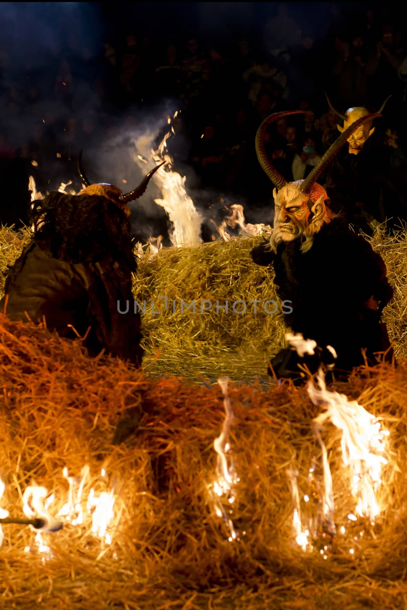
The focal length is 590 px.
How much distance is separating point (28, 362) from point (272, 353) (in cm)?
244

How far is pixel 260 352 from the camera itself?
4.28m

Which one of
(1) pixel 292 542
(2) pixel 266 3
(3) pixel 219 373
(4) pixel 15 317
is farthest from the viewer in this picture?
(2) pixel 266 3

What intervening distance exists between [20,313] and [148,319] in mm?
2165

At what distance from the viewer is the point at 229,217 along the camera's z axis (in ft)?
21.8

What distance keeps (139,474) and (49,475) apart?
289mm

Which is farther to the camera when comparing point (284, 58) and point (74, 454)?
point (284, 58)

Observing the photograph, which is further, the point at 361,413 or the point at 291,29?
the point at 291,29

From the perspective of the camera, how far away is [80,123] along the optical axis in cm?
662

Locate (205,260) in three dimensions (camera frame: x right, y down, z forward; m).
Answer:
(0.02, -0.36, 4.77)

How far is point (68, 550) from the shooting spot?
67.4 inches

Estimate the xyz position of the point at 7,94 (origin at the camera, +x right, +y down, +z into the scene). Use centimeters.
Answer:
(-210, -225, 636)

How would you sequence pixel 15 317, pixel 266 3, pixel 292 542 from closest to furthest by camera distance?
pixel 292 542, pixel 15 317, pixel 266 3

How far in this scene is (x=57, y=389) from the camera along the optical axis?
6.12ft

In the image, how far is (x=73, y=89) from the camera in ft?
21.2

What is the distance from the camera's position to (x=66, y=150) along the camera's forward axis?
6.67 metres

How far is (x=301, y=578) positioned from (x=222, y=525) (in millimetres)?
252

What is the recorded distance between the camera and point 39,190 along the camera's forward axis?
676 cm

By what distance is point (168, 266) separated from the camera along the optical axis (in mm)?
4902

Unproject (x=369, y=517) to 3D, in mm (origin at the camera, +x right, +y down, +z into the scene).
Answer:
(492, 628, 1759)

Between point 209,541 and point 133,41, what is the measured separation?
219 inches

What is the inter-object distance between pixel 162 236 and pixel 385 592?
5479mm

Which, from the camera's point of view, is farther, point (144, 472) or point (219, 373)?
point (219, 373)
